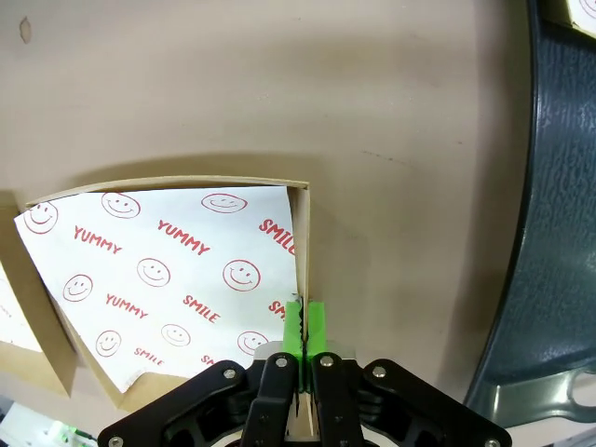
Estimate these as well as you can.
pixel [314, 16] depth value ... 4.3 inches
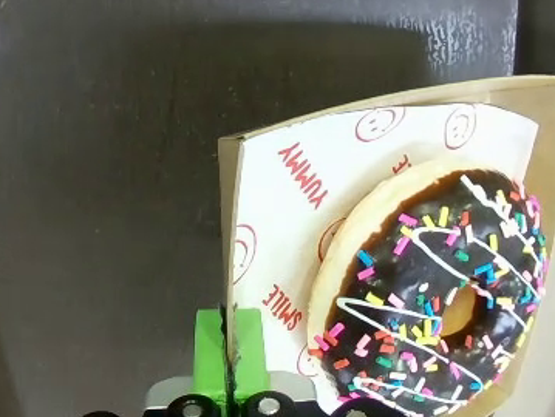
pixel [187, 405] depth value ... 4.1 inches
